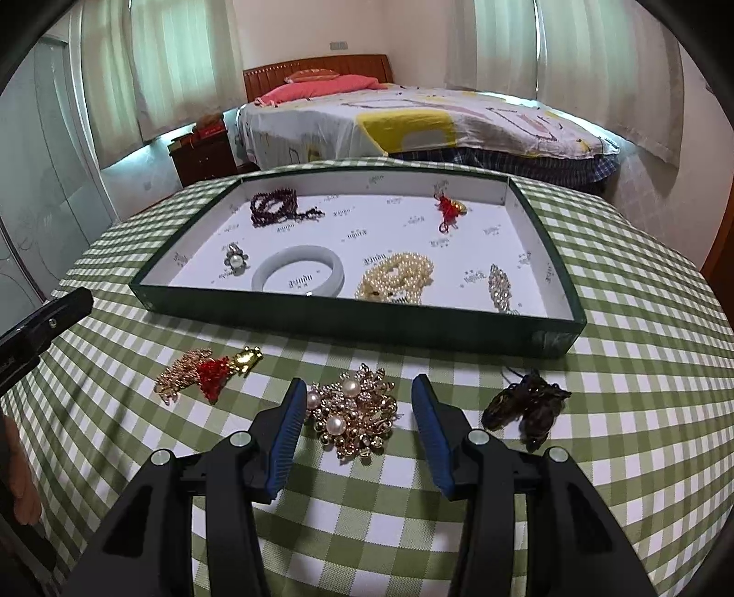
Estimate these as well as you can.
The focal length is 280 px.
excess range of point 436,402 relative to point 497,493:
45 mm
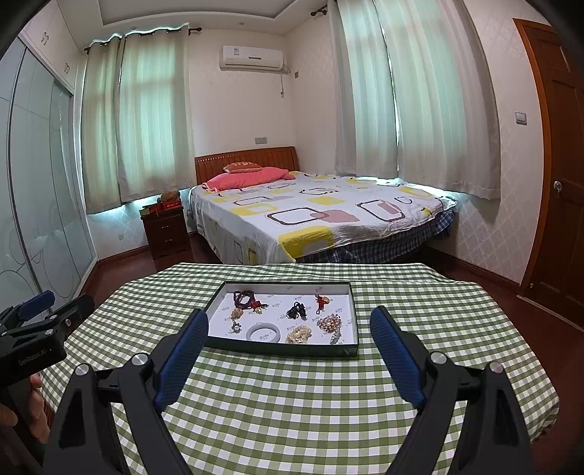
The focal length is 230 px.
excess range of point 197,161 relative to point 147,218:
448 mm
